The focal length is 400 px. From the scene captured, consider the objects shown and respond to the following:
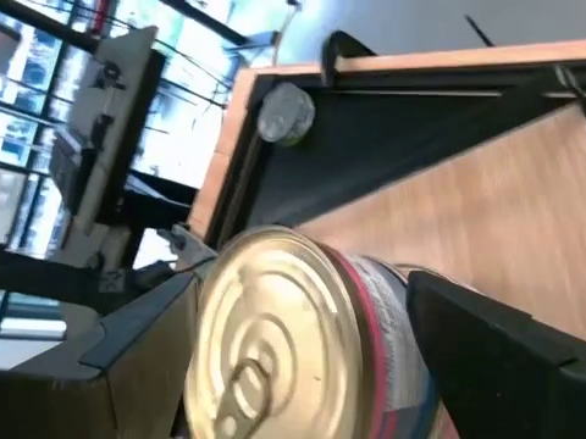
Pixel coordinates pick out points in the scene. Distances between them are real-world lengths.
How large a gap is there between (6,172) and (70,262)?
2.22 metres

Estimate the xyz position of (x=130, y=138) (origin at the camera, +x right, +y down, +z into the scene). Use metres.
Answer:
(-0.345, -0.171, 0.816)

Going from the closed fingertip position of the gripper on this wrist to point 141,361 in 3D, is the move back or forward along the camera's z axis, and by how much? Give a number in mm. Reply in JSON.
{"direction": "back", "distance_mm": 42}

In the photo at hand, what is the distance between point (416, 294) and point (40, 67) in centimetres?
327.6

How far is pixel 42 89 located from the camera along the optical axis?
2670 millimetres

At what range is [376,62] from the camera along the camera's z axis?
487 mm

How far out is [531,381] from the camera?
6.5 cm

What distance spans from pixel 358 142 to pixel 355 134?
0.01 m

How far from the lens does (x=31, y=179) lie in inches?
108.71

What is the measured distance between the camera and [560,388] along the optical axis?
0.194ft

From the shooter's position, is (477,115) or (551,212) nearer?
(551,212)

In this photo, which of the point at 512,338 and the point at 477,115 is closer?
the point at 512,338

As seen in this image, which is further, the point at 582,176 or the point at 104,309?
the point at 104,309

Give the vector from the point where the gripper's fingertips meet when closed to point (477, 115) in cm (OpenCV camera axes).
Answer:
(17.5, -12.0, 28.5)

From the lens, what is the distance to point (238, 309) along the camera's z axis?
13.1 centimetres

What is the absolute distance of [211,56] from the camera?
9.123ft

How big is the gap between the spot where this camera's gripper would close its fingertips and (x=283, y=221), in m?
0.46

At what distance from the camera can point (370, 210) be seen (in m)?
0.28

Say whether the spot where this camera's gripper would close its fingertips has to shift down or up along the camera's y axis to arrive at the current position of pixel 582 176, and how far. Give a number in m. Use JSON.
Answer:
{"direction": "up", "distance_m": 0.039}

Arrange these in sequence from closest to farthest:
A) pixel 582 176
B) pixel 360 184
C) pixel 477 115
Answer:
pixel 582 176
pixel 477 115
pixel 360 184

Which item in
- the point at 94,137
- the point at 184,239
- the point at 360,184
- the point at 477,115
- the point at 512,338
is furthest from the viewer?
the point at 94,137

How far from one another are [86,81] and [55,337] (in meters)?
2.74

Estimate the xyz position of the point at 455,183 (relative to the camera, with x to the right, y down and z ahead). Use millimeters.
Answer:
(94, -21, 236)

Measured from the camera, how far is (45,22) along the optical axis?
96.2cm

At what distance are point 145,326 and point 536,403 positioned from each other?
66 mm

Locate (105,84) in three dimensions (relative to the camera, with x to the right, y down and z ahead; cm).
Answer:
(-43.9, -31.6, 89.9)

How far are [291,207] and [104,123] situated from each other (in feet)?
1.75
